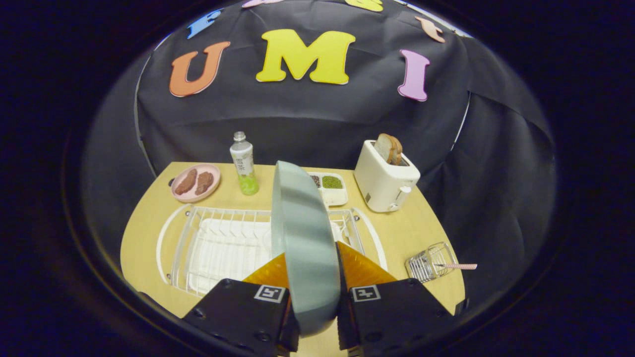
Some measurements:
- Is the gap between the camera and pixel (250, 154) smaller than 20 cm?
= no
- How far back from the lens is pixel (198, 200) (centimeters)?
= 41.2
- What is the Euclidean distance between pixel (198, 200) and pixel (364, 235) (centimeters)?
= 54.5
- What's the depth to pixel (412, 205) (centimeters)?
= 53.0
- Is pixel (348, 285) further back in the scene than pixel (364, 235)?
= no
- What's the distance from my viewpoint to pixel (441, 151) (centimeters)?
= 72.3
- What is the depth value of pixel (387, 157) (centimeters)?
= 44.9
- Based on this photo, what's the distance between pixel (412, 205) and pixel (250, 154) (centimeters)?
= 58.3
